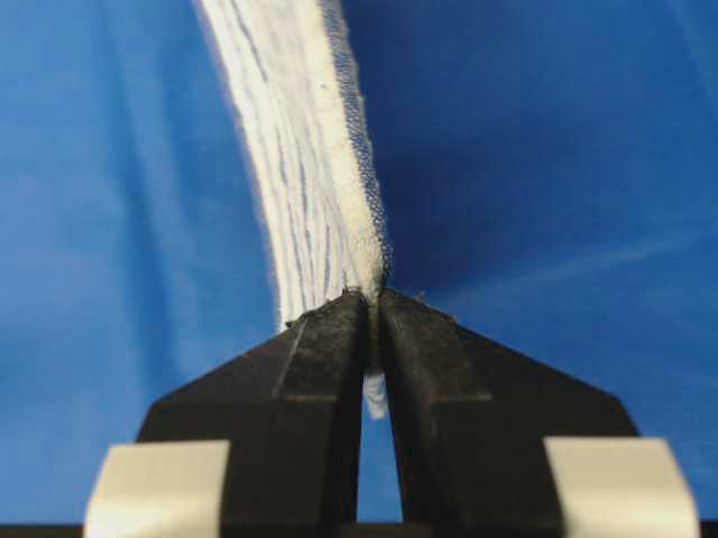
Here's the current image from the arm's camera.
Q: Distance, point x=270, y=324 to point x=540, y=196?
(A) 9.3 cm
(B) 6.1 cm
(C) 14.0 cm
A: (C) 14.0 cm
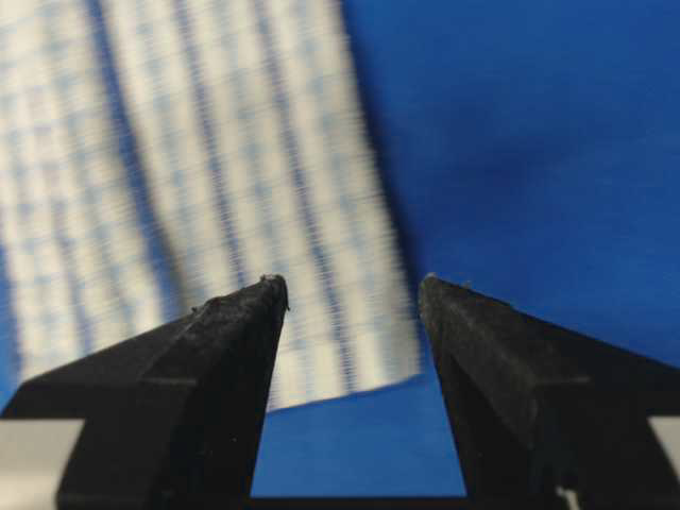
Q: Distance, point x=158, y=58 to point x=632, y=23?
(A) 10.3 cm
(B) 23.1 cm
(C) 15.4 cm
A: (C) 15.4 cm
